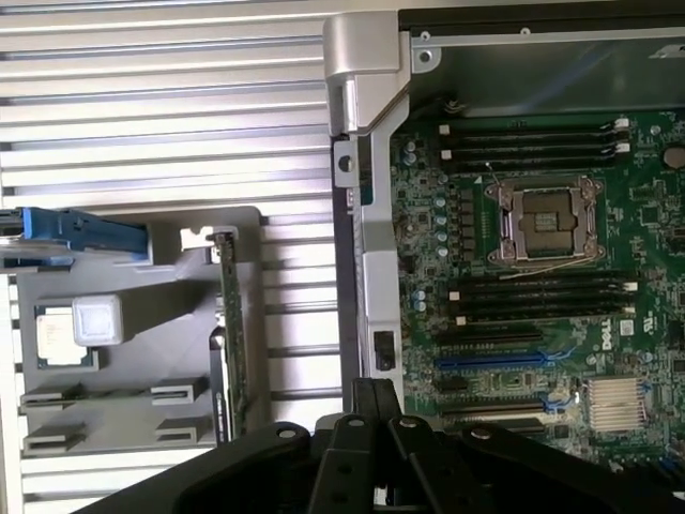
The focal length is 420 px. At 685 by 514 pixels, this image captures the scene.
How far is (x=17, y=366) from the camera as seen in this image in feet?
1.253

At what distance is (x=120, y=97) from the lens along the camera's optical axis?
0.378 m

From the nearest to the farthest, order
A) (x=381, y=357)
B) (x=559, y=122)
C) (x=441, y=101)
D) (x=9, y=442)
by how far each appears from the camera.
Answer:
(x=381, y=357)
(x=441, y=101)
(x=559, y=122)
(x=9, y=442)

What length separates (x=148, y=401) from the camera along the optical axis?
14.78 inches

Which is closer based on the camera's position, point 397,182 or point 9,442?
point 397,182

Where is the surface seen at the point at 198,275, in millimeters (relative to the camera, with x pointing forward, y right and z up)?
(373, -128, -12)

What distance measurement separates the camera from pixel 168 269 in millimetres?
373

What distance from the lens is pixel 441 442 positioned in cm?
10.8

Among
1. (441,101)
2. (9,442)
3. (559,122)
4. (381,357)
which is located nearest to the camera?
(381,357)

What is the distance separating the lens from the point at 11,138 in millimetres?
378

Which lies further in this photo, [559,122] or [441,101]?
[559,122]

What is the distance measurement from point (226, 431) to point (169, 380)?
0.325 feet

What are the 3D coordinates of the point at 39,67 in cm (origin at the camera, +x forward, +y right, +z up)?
(37.8, -27.4, 17.5)

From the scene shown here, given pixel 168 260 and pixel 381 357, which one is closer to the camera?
pixel 381 357

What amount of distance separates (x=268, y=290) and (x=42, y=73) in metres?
0.283

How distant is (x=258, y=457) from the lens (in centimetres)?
9.6

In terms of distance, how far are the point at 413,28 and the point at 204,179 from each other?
0.781ft

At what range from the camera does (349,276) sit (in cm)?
36.0

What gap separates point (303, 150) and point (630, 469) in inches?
15.66

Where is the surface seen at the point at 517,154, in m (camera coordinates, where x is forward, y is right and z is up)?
(0.355, 0.147, 0.090)

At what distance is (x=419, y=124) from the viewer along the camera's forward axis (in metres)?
0.354

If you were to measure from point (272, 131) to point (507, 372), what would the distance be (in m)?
0.295

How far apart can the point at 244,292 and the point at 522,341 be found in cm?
24.3
